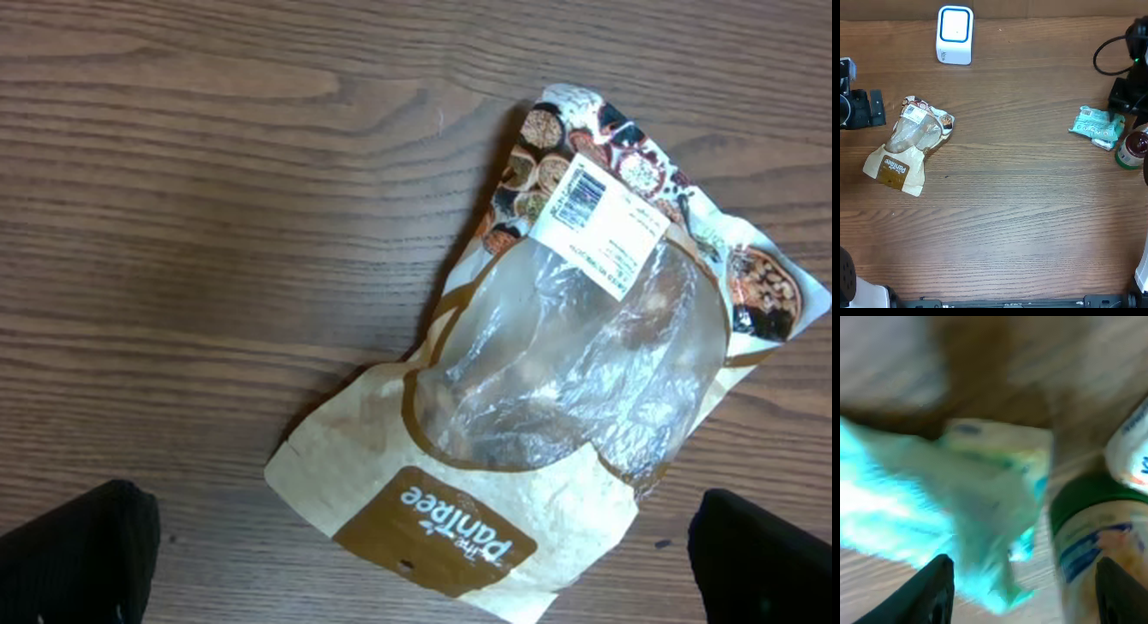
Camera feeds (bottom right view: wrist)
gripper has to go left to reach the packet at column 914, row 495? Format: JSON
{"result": true}
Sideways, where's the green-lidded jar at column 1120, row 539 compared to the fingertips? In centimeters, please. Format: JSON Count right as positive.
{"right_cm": 4.0}
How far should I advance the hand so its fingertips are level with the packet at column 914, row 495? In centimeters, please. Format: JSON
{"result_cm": 2.8}
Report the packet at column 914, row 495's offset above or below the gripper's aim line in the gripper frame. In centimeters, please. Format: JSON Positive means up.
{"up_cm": 1.4}
